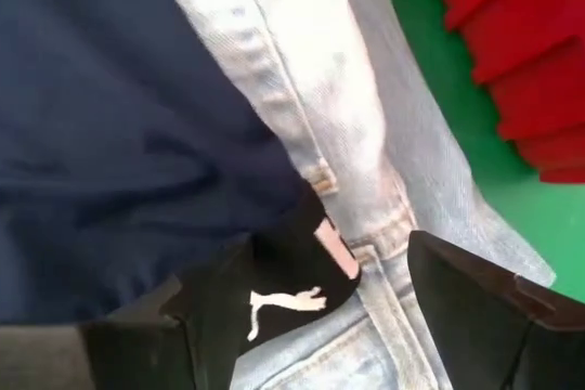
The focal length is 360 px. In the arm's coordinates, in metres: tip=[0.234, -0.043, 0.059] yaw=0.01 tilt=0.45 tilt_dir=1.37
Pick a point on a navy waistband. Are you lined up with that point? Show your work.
Navy waistband: at (220, 195)
Where the gripper would land: (320, 252)
Error right in the picture ≈ -0.035 m
Error up in the picture ≈ 0.020 m
Picture right, in the arm's axes = (cos(yaw), sin(yaw)) = (cos(0.01), sin(0.01)) = (1.000, 0.010)
Picture up, in the arm's axes = (-sin(yaw), cos(yaw)) = (-0.010, 1.000)
Move = error right × picture right + error up × picture up = -0.035 × (1.000, 0.010) + 0.020 × (-0.010, 1.000) = (-0.035, 0.020) m
Target = tip + move = (0.234, -0.043) + (-0.035, 0.020) = (0.199, -0.023) m
Length of the move = √((-0.035)² + 0.020²) = 0.040 m
Lined up (within 0.02 m)? 0.040 ≥ 0.02, so no
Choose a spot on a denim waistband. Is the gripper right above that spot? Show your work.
Denim waistband: at (366, 244)
Where the gripper would land: (320, 252)
Error right in the picture ≈ 0.021 m
Error up in the picture ≈ 0.002 m
Picture right, in the arm's axes = (cos(yaw), sin(yaw)) = (cos(0.01), sin(0.01)) = (1.000, 0.010)
Picture up, in the arm's axes = (-sin(yaw), cos(yaw)) = (-0.010, 1.000)
Move = error right × picture right + error up × picture up = 0.021 × (1.000, 0.010) + 0.002 × (-0.010, 1.000) = (0.021, 0.002) m
Target = tip + move = (0.234, -0.043) + (0.021, 0.002) = (0.255, -0.041) m
Length of the move = √(0.021² + 0.002²) = 0.021 m
Lined up (within 0.02 m)? 0.021 ≥ 0.02, so no
